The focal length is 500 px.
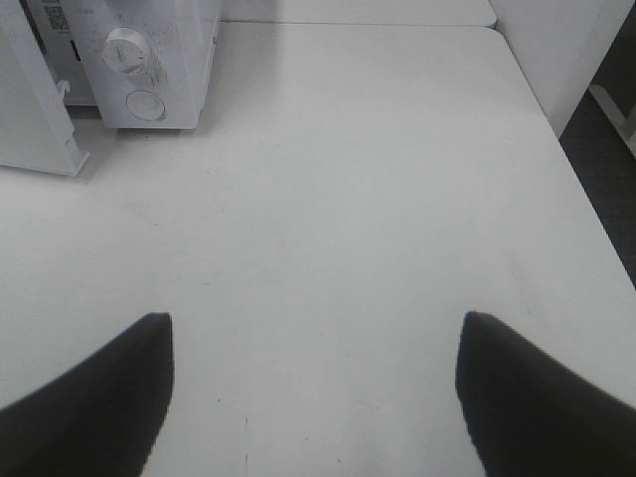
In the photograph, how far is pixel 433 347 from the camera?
14.76 inches

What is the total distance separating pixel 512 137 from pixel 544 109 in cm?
7.3

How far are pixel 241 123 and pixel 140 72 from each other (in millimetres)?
127

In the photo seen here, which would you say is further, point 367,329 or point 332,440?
point 367,329

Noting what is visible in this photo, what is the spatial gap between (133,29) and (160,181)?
136mm

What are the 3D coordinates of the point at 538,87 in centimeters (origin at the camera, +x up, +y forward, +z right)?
(15.5, 59.4, 26.2)

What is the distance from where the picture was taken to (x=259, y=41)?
2.123 ft

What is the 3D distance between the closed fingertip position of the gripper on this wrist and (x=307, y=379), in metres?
0.250

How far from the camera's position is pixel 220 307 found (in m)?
0.391

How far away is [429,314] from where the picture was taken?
15.48 inches

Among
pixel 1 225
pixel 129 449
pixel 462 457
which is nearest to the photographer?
pixel 129 449

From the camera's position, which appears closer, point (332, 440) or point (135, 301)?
point (332, 440)

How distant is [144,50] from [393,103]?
0.277 m

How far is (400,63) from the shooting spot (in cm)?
62.9

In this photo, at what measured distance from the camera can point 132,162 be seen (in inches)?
19.49

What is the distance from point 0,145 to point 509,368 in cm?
48.6

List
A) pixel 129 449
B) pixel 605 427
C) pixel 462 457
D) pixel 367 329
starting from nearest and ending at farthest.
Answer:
pixel 605 427 → pixel 129 449 → pixel 462 457 → pixel 367 329

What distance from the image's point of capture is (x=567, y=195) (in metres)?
0.487

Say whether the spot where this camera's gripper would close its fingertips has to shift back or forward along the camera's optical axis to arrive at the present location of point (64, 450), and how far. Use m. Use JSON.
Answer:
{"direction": "back", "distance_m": 0.052}

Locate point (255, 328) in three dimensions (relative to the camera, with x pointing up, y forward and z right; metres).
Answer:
(-0.084, 0.381, -0.047)

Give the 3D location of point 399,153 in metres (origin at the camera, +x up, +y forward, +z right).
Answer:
(0.068, 0.518, 0.086)

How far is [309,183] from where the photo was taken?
48.4cm

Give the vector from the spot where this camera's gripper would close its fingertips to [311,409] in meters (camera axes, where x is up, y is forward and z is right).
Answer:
(-0.100, 0.221, -0.004)

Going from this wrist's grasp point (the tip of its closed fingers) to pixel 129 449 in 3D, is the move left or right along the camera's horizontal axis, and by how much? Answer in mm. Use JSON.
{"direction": "left", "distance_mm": 35}

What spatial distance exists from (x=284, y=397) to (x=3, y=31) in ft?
1.065

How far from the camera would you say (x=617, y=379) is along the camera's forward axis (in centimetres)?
36.5
